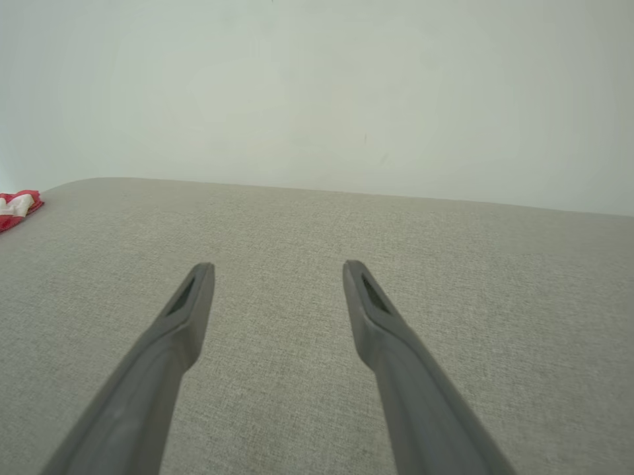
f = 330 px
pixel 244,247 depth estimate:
30.5 centimetres.
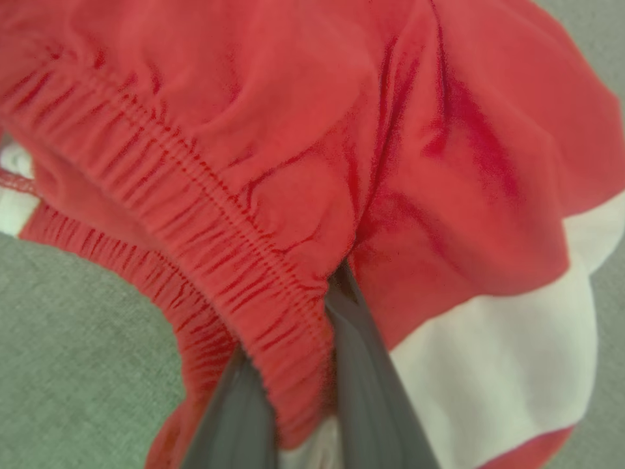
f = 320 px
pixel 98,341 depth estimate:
7.9 centimetres.
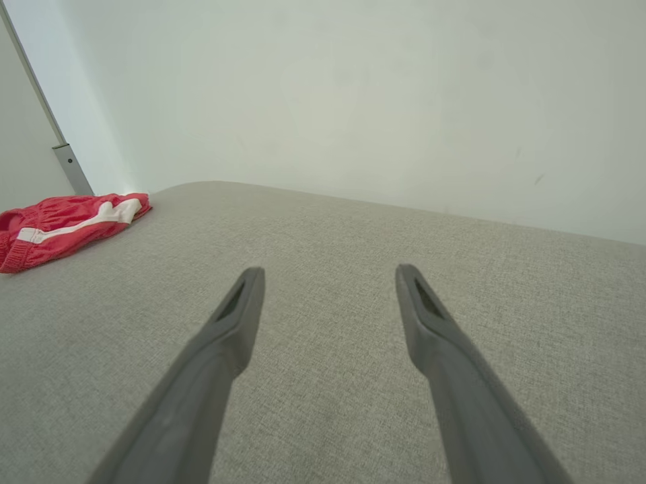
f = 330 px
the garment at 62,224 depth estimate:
42.0 centimetres.
